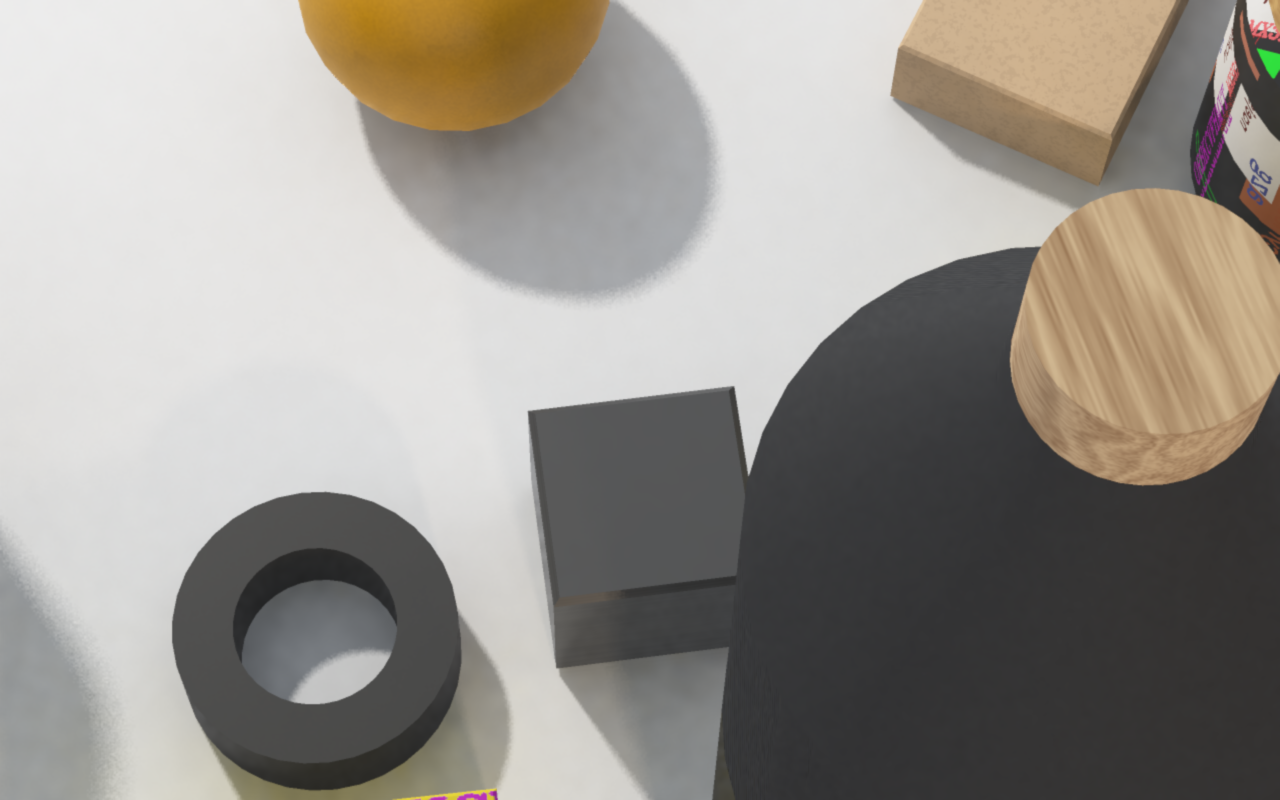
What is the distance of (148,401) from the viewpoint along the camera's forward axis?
72.4 cm

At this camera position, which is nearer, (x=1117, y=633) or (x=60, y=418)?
(x=1117, y=633)

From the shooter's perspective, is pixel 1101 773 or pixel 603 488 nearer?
pixel 1101 773

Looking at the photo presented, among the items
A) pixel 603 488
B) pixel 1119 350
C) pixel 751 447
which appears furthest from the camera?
pixel 751 447

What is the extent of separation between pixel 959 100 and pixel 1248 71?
0.077 meters

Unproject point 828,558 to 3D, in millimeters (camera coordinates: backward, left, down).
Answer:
(-448, -24, 20)

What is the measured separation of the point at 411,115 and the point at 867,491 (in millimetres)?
297

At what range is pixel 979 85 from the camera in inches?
28.72

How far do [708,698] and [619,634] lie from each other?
0.086 ft

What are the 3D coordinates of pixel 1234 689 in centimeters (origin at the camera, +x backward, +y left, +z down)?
(-43.5, -7.3, 3.6)

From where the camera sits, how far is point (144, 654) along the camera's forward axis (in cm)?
70.4

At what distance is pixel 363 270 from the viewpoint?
0.736 m

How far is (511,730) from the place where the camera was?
69.9cm

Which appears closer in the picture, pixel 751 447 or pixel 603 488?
pixel 603 488

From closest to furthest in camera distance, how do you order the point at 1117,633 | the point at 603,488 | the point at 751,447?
1. the point at 1117,633
2. the point at 603,488
3. the point at 751,447

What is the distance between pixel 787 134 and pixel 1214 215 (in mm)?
353

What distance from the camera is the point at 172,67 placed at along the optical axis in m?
0.754

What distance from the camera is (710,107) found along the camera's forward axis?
29.57 inches

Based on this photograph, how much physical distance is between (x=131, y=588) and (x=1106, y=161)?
219 mm

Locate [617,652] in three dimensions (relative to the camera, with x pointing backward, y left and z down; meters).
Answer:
(-0.698, 0.004, 0.050)

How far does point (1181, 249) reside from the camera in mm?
397

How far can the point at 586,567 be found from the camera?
0.669 meters

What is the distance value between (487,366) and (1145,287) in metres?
0.344
